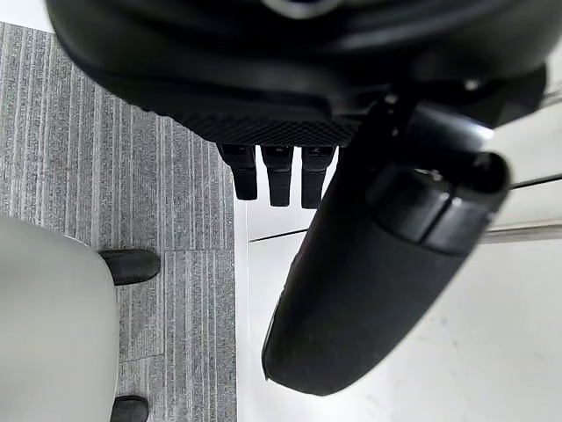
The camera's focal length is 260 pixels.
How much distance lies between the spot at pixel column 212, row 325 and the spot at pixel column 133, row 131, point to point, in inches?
It comes to 17.4 inches.

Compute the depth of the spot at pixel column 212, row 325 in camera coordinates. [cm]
Depth: 57.6 centimeters.

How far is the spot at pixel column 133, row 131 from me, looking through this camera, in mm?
That's 542 millimeters.

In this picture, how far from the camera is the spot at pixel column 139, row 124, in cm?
54.9 centimeters from the camera.

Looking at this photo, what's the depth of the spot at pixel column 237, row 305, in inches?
The camera is 23.1 inches from the spot at pixel column 237, row 305.

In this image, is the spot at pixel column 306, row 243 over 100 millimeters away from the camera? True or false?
false

